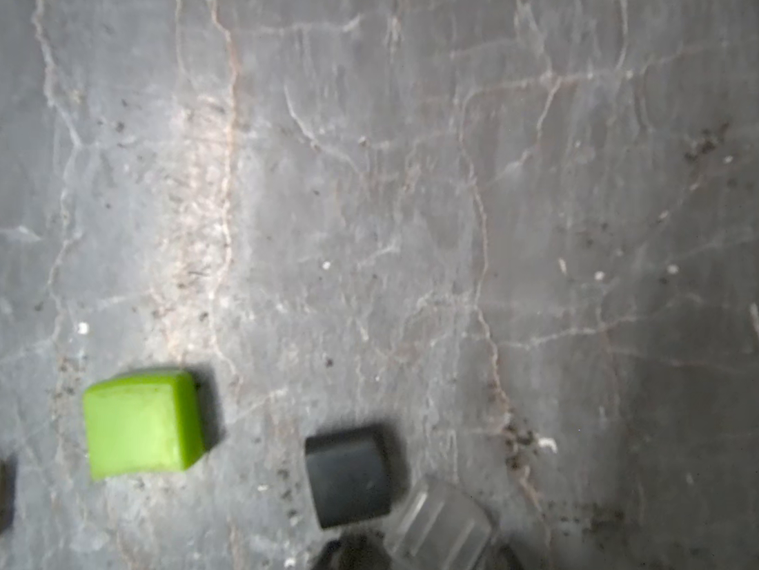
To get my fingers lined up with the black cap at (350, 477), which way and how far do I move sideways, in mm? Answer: Probably 16 millimeters to the left.
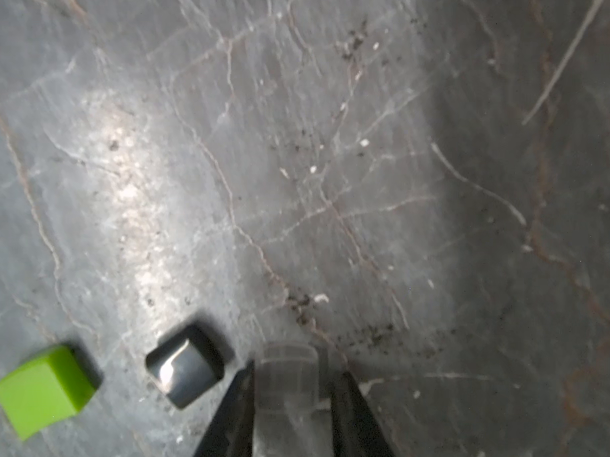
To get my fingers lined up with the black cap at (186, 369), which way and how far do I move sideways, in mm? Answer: Probably 31 millimeters to the left.
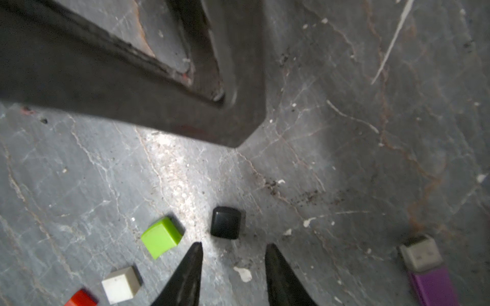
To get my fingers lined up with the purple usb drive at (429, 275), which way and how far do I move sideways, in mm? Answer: Probably 105 millimeters to the right.
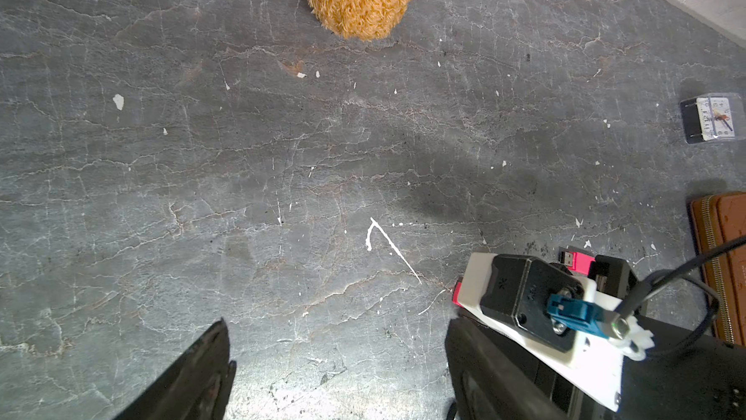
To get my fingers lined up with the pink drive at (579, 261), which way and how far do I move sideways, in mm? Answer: Probably 243 millimeters to the right.
